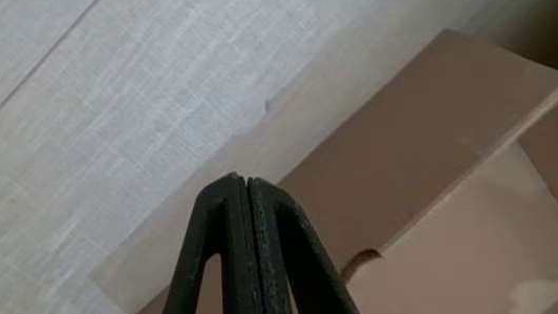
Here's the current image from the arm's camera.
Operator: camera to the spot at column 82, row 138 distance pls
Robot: 42.0 centimeters
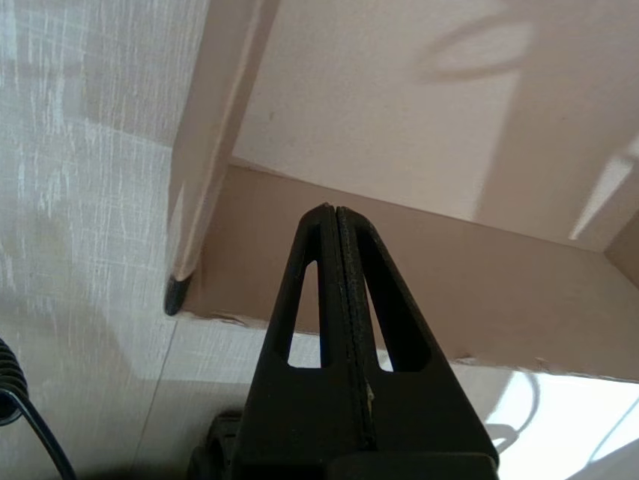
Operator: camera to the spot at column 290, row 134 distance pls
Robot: 27.0 centimeters
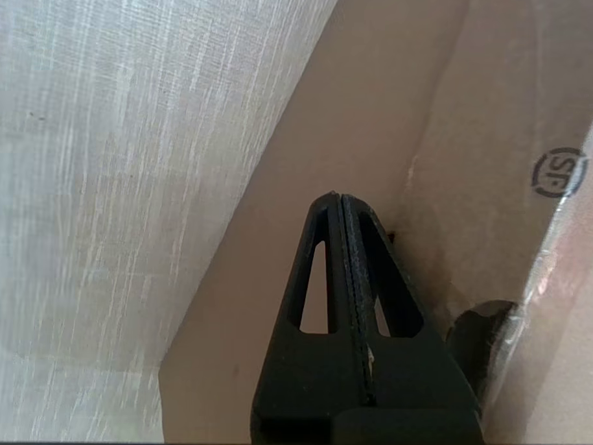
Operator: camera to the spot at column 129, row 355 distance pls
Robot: 24.2 centimeters
